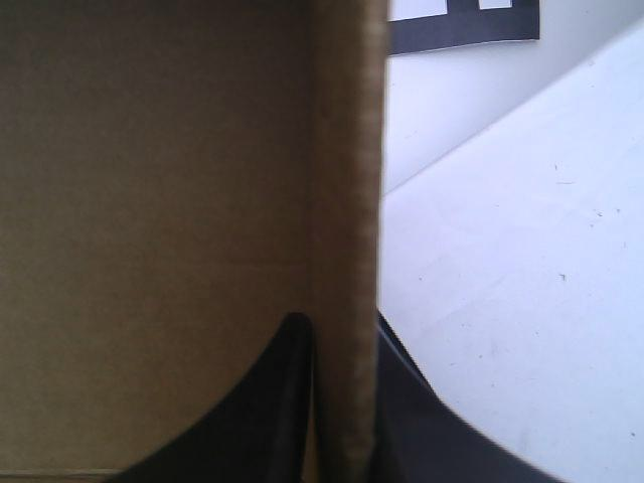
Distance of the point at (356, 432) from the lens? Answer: The camera is 0.078 metres from the point at (356, 432).
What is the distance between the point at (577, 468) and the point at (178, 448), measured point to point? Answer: Roughly 0.263 metres.
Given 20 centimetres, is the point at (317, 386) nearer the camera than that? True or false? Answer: True
